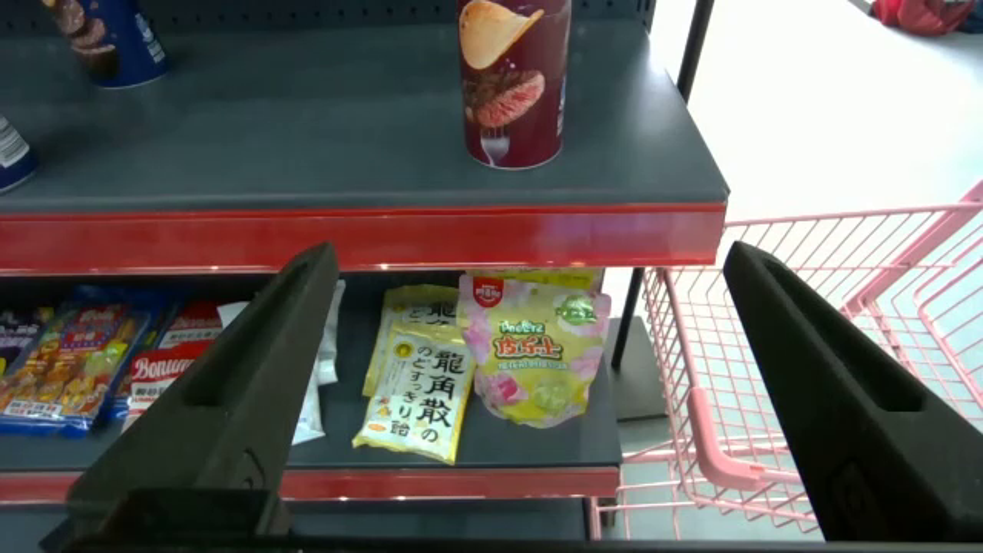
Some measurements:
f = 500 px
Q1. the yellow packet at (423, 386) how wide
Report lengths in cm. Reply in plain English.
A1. To fit around the yellow packet at (423, 386), the fingers should spread 11.7 cm.

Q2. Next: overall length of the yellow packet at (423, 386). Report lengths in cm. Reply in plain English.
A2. In the real world, the longest dimension of the yellow packet at (423, 386) is about 17.7 cm.

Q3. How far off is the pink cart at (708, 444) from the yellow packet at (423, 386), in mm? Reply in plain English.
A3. The actual distance between the yellow packet at (423, 386) and the pink cart at (708, 444) is close to 368 mm.

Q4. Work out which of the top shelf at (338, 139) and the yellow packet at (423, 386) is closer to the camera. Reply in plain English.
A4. Of the top shelf at (338, 139) and the yellow packet at (423, 386), the camera is closer to the top shelf.

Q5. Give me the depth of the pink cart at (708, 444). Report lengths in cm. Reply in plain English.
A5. In this image, the depth of the pink cart at (708, 444) is roughly 41.3 cm.

